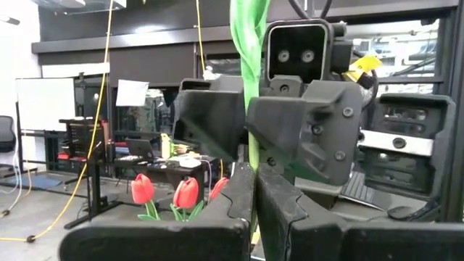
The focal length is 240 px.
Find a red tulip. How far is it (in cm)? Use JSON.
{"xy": [185, 196], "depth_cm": 33.4}
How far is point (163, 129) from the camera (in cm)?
366.2
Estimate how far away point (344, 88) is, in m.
0.128
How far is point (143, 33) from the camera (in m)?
3.438
